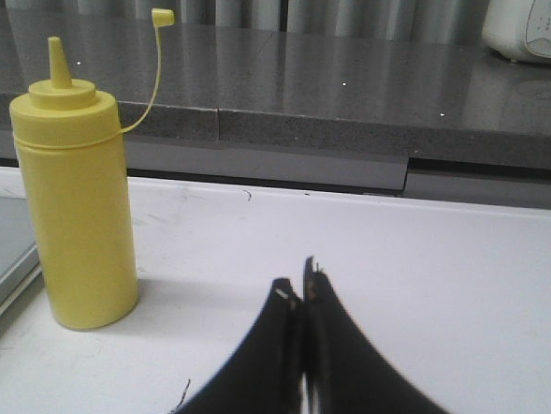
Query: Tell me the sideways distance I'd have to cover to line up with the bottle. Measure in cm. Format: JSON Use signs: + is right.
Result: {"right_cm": -13.7}
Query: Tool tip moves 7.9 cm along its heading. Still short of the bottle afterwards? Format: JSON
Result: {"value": true}
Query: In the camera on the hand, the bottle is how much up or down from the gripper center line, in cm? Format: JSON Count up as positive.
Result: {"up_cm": 0.5}
